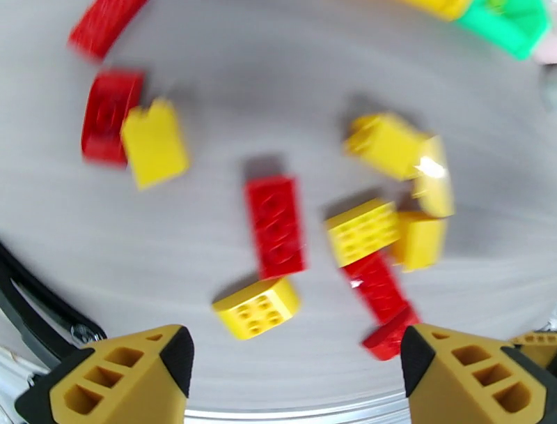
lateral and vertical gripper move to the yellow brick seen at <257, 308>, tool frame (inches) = 0.9 left, 2.7 down
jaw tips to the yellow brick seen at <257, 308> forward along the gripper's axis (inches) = 3.3
